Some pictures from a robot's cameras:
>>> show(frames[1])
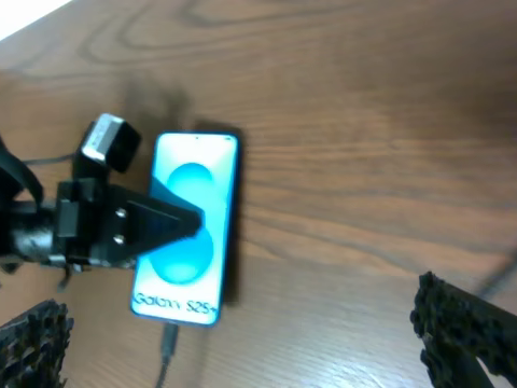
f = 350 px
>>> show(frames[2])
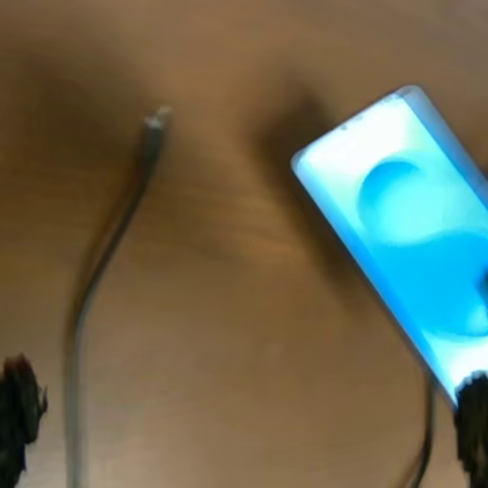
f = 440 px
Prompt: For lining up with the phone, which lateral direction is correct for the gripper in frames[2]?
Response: right

